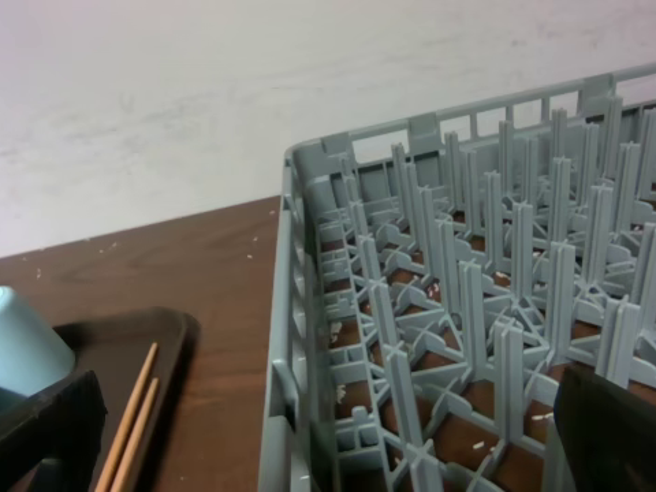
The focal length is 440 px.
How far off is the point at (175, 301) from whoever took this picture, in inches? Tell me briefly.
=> The point at (175, 301) has a depth from the camera of 17.5 in.
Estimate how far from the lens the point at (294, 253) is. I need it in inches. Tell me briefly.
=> The distance between the lens and the point at (294, 253) is 11.8 in.
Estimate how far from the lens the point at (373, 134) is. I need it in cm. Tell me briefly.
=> From the lens, the point at (373, 134) is about 47.0 cm away.
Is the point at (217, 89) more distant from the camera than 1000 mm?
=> nope
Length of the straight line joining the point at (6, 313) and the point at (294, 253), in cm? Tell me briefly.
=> The Euclidean distance from the point at (6, 313) to the point at (294, 253) measures 23.6 cm.
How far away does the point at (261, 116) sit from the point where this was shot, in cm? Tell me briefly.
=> Measured from the camera, the point at (261, 116) is 56.0 cm away.
